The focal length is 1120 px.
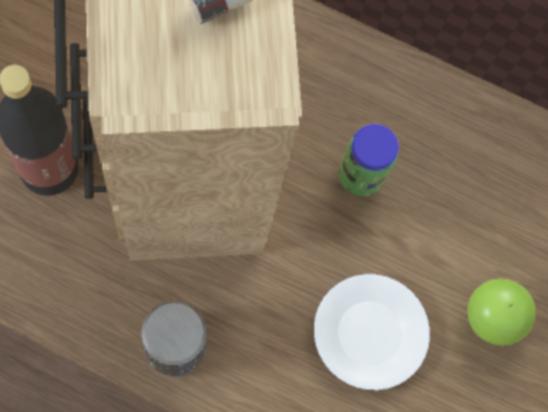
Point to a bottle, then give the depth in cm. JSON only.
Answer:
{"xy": [34, 134], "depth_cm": 122.1}

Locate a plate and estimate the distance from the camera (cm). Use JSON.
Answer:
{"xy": [372, 331], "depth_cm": 139.6}

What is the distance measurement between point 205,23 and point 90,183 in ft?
1.349

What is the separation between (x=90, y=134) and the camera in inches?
53.06

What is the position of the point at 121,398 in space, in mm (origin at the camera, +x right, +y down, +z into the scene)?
(-287, 362, 2112)

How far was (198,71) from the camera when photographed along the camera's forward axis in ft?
3.159

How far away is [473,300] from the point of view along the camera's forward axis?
4.497ft

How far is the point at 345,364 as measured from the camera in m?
1.376

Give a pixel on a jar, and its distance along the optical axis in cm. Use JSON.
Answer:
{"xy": [367, 160], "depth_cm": 133.4}

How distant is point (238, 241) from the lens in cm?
134.5

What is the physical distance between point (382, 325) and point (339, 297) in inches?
2.50

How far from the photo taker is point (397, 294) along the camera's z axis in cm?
140.1

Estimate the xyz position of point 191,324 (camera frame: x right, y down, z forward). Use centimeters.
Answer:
(-9.4, 13.4, 127.5)

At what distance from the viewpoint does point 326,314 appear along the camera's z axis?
138.8 centimetres

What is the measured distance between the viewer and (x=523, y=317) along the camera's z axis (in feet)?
4.420
